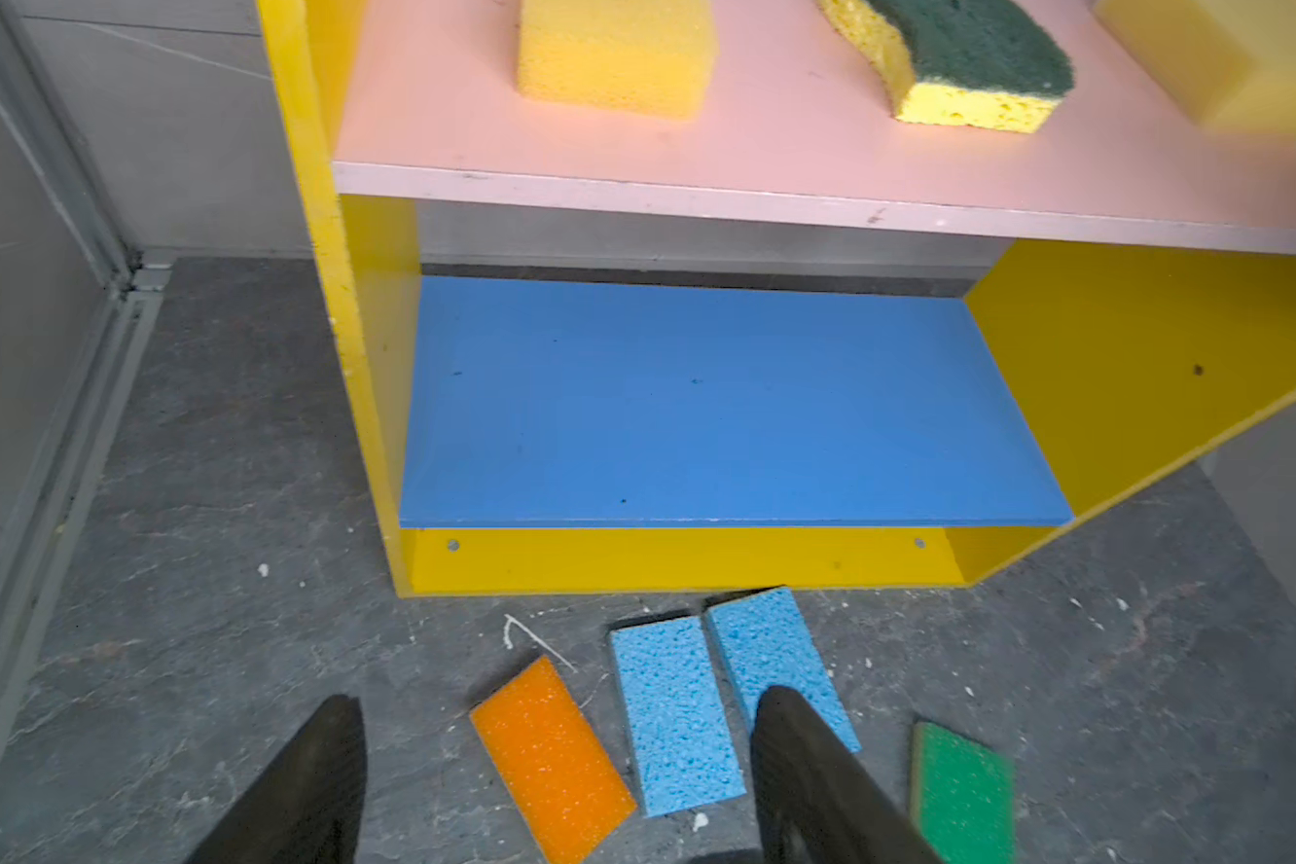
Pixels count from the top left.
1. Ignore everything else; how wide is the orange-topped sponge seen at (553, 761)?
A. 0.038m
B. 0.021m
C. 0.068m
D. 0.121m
C
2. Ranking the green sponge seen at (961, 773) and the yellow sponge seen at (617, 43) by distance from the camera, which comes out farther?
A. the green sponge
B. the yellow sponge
A
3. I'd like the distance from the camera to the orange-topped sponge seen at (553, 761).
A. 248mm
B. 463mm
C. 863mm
B
